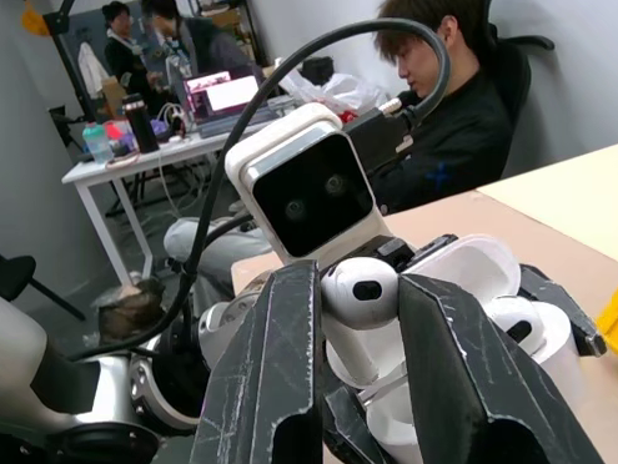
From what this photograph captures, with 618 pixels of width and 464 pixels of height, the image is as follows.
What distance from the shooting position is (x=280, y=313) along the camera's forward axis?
75mm

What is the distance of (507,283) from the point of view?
123 mm

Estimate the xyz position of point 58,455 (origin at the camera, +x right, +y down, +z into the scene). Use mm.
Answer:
(-161, 144, 313)

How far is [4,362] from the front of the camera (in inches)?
11.28

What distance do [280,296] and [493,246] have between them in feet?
0.224

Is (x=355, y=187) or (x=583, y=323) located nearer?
(x=583, y=323)

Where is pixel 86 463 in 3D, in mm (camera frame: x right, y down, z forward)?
(-143, 150, 313)

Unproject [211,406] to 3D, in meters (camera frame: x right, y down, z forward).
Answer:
(-0.012, 0.022, 0.062)

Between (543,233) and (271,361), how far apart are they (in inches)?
23.55

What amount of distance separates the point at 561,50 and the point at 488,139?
23.4 centimetres

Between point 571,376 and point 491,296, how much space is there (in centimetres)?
2.9

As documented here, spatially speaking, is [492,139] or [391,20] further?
[492,139]

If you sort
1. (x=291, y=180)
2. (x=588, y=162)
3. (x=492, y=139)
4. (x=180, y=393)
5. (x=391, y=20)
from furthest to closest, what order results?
1. (x=492, y=139)
2. (x=588, y=162)
3. (x=180, y=393)
4. (x=391, y=20)
5. (x=291, y=180)

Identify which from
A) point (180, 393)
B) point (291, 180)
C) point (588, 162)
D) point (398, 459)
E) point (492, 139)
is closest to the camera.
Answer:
point (398, 459)

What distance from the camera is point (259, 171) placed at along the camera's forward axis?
7.06 inches

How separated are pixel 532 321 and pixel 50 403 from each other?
301 mm

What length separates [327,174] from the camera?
18.3 cm

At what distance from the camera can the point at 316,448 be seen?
0.200ft

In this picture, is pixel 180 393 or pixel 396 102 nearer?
pixel 396 102

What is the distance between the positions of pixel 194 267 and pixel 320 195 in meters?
0.116

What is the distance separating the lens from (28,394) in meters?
0.298

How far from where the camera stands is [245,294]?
11.30 inches

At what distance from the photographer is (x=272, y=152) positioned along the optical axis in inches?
7.19
